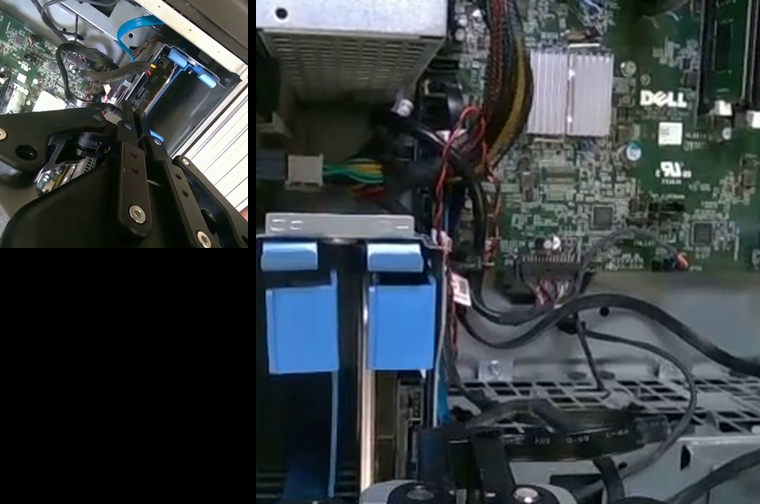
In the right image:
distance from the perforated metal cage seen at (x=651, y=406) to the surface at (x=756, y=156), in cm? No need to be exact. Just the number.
15
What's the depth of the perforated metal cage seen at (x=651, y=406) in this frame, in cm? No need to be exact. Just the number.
32
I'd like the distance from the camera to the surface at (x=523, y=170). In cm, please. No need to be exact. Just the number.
34
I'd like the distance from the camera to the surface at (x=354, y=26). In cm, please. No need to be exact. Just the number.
17
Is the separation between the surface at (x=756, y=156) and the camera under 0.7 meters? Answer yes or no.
yes
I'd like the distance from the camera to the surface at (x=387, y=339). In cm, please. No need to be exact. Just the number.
19
